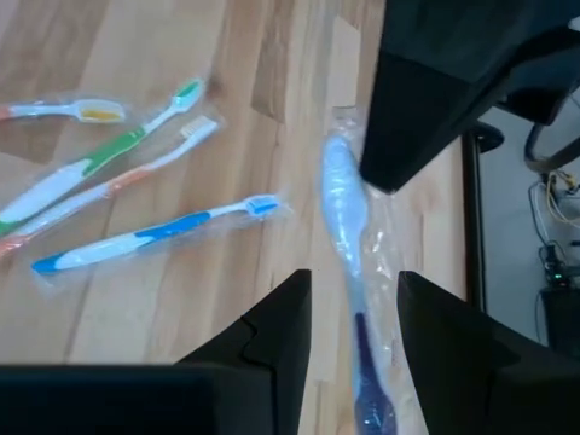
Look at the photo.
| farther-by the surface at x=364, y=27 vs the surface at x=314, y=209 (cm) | 12 |
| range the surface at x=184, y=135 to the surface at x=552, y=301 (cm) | 299 |
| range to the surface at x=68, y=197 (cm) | 27 |
